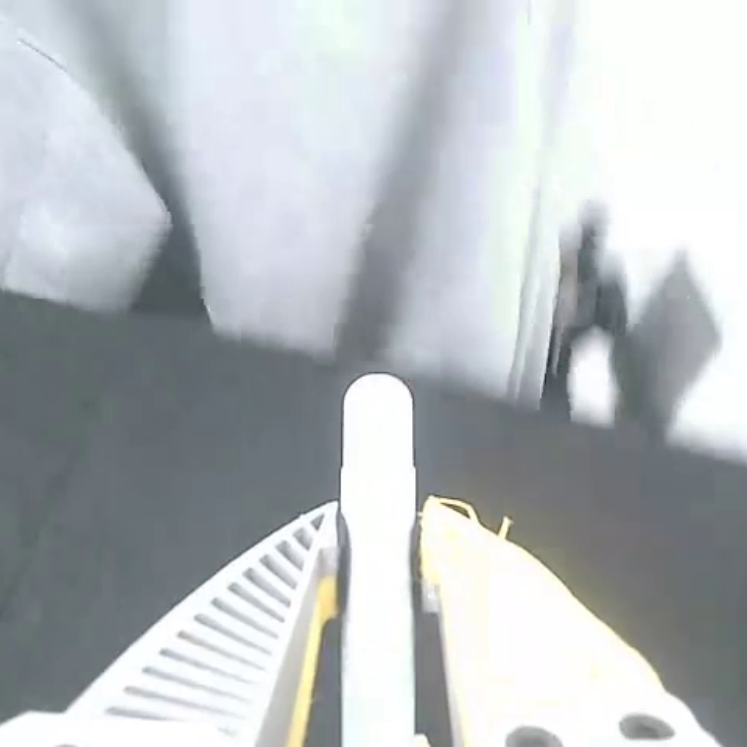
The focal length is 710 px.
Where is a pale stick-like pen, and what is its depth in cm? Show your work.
Location: (380, 469)
Opposite edges: (349, 560), (410, 560)
Span in the image = 410 - 349 = 61 px
True span ≈ 1.1 cm
Distance = focal length × true span / span in the image = 710 × 1.1 / 61 = 12.8 cm
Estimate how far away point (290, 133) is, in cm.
49.5
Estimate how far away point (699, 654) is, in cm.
33.8
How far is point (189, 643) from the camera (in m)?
0.090
